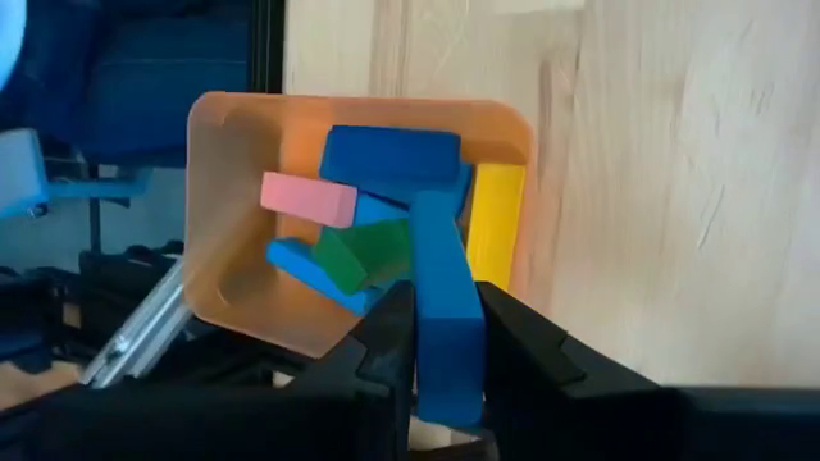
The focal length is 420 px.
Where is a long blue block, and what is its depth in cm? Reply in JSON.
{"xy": [451, 352], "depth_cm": 8.4}
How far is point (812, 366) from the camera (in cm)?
17.8
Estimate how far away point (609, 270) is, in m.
0.207
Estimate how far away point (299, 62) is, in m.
0.272
